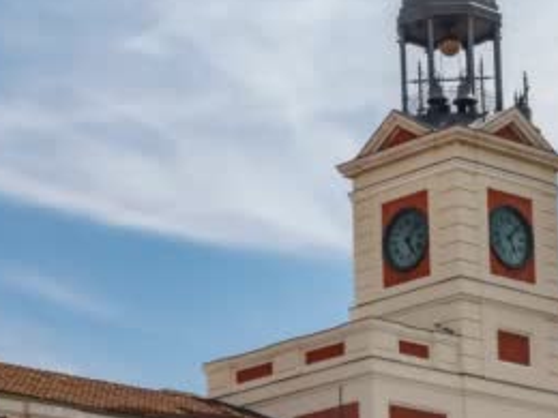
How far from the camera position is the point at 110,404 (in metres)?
52.7

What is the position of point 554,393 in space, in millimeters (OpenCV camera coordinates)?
(6952, 4654, 59720)

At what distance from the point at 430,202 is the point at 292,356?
577cm

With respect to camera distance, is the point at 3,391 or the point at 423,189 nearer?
the point at 3,391

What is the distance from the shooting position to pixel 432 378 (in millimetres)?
56940

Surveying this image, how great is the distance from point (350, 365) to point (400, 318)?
4999mm

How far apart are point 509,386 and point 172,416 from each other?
10093 millimetres

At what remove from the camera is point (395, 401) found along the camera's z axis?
56.0 m

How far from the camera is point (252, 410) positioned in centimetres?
5891

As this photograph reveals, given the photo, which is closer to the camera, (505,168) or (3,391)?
(3,391)

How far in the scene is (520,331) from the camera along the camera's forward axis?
197 ft

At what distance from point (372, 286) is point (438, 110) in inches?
197

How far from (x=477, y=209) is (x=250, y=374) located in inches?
281

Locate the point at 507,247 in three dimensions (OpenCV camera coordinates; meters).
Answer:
(5.89, 1.00, 61.07)

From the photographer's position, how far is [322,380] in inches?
2236

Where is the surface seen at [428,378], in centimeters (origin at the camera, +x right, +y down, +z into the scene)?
(357, 406, 5682)

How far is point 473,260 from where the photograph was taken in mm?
59662

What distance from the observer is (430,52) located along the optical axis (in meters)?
63.0

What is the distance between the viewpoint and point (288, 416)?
57.9 m

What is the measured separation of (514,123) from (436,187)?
9.14 feet

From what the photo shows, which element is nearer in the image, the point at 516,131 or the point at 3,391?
the point at 3,391
